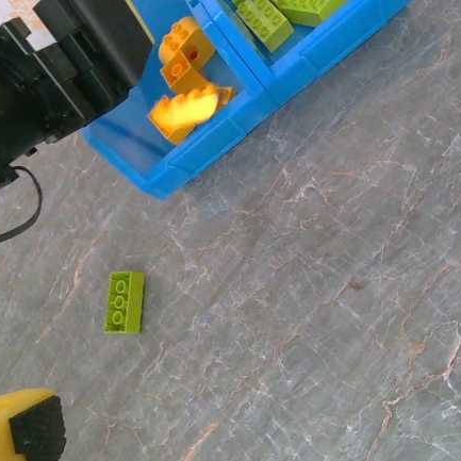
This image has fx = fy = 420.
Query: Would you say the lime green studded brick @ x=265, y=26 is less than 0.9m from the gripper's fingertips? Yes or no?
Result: yes
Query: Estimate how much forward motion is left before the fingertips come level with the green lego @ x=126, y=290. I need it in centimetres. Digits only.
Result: 30.3
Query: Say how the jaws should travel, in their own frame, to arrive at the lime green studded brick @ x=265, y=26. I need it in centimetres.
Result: left 0.1; up 9.5; forward 39.9
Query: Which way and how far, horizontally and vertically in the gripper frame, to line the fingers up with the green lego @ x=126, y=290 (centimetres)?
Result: left 14.6; down 15.3
